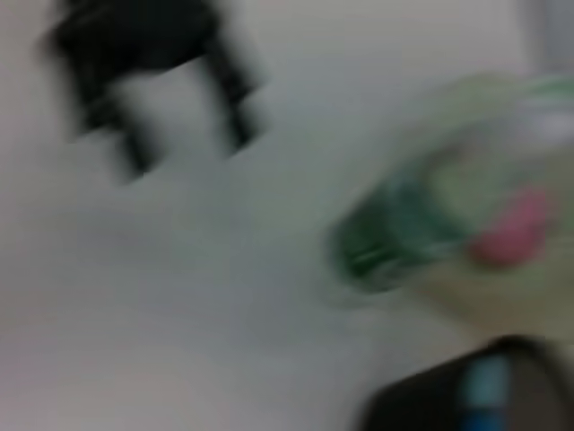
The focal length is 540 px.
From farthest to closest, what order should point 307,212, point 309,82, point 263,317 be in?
point 309,82
point 307,212
point 263,317

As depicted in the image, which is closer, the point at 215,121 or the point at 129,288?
the point at 129,288

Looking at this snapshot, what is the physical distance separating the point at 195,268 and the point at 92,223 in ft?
0.22

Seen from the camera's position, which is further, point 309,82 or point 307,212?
point 309,82

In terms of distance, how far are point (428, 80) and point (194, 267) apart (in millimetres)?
294

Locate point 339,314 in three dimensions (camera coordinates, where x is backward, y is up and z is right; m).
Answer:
(-0.365, -0.066, 0.031)

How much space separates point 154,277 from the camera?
32.5 centimetres

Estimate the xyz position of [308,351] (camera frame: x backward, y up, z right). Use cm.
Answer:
(-34.5, -8.5, 1.0)

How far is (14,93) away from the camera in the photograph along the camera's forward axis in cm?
34.0

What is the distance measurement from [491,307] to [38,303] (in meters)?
0.31

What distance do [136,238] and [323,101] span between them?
0.19 metres

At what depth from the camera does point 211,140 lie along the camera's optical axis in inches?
15.05

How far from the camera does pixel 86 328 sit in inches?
11.75

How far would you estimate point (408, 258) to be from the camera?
307 millimetres

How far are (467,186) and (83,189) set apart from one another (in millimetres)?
222

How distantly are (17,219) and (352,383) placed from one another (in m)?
0.22

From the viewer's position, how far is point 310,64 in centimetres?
45.2

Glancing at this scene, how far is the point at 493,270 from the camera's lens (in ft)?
1.35

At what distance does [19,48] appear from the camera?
35.4cm

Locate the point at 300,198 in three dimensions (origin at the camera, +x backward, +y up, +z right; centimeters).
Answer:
(-39.2, 1.3, 0.6)

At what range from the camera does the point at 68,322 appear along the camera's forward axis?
296 millimetres

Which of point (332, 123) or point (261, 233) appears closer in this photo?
point (261, 233)

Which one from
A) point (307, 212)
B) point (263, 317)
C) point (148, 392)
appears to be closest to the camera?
point (148, 392)
